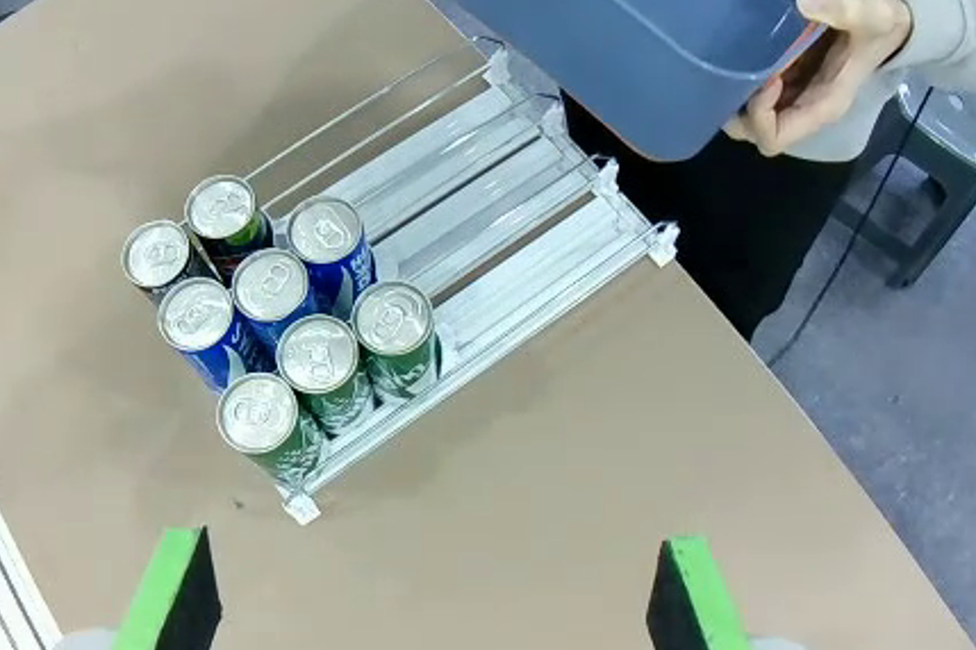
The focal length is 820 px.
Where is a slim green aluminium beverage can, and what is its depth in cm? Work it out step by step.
Location: (392, 321)
Endpoints: (364, 350), (433, 327)
Apparent size = √((433 - 364)² + (350 - 327)²) = 73 px
True size ≈ 4.6 cm
Depth = focal length × true size / apparent size = 820 × 4.6 / 73 = 51.7 cm
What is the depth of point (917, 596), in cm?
56.3
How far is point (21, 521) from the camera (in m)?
0.62
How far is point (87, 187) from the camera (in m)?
0.73
